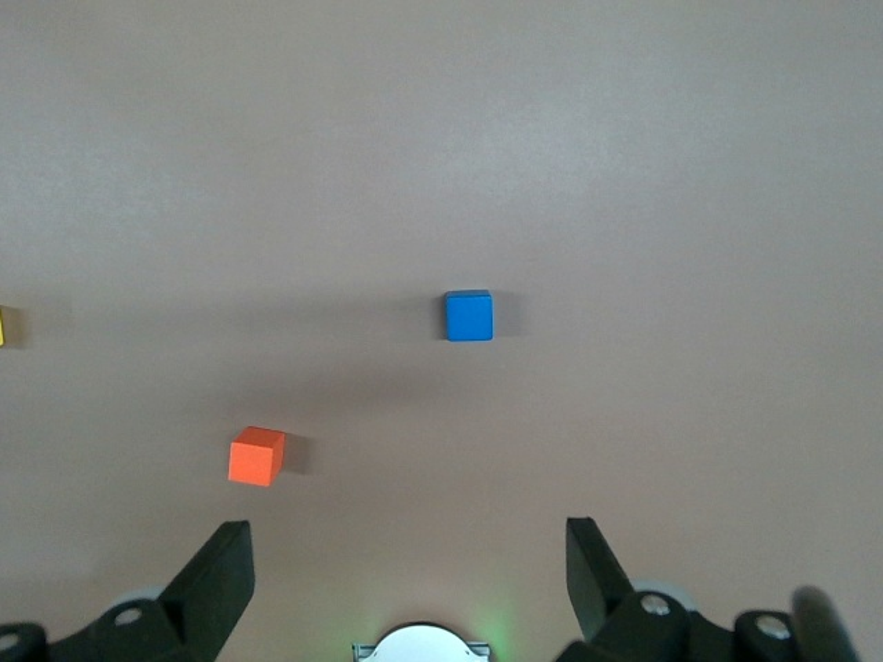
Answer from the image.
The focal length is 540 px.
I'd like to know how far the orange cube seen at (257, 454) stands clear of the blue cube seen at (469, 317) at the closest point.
about 9.5 in

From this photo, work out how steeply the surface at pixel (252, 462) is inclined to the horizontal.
about 5 degrees

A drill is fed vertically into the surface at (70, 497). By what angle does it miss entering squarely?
about 0 degrees

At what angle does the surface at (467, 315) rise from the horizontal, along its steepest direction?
about 7 degrees

